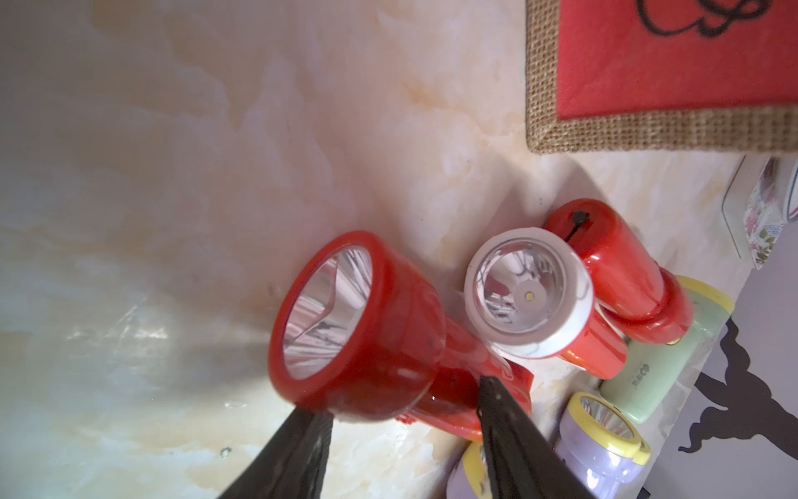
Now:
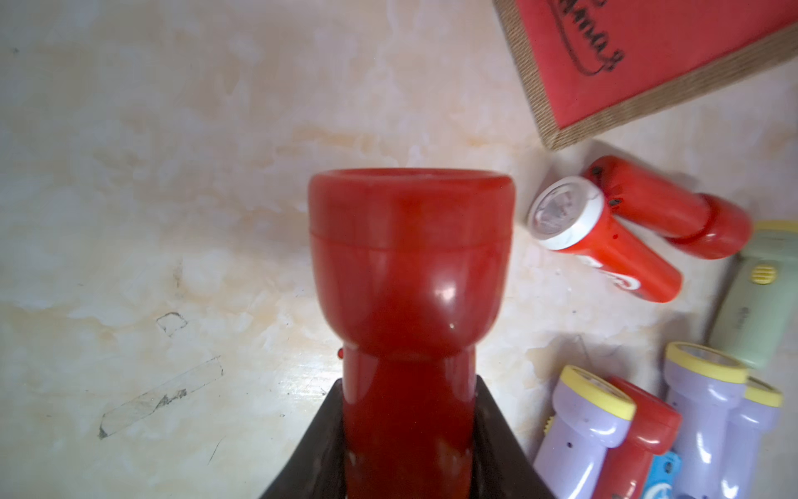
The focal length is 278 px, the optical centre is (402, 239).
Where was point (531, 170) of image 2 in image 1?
[499, 176]
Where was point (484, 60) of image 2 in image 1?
out of view
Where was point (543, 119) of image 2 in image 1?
[541, 94]
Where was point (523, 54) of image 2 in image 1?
out of view
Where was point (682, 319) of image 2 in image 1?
hidden
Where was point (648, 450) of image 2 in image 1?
out of view
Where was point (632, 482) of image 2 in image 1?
out of view
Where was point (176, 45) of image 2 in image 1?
out of view
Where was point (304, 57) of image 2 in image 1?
out of view
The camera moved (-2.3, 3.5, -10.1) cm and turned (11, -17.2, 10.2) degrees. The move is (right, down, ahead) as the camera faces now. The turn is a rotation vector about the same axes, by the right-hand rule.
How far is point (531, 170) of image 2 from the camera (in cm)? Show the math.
Match in image 1: (499, 176)
Lens distortion: small
Without the rotation = (499, 176) rotated by (-11, 17.2, -10.2) degrees = (591, 199)
Shift in x = 591 - 531 = 60 px
Pixels from centre = 591 - 402 = 189 px
Depth = (focal length * move right - pixels from centre * move ahead) / shift = (278 * (-2.3) - 189 * (-10.1)) / 60 = (-639.4 - (-1908.9)) / 60 = 1269.5 / 60 = 21.2 cm
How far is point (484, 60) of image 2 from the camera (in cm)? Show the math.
Match in image 1: out of view, so can't triangulate
Estimated depth ~ 19.9 cm
